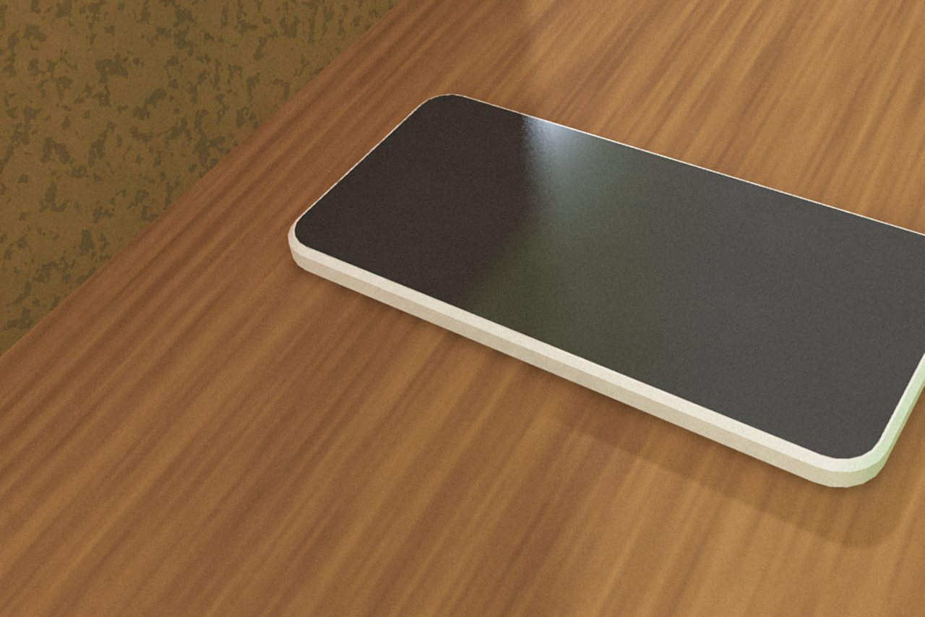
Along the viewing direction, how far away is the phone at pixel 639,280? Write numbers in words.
Twenty-six centimetres.
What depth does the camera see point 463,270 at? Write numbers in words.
Twenty-seven centimetres.
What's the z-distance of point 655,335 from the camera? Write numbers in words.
Twenty-five centimetres.
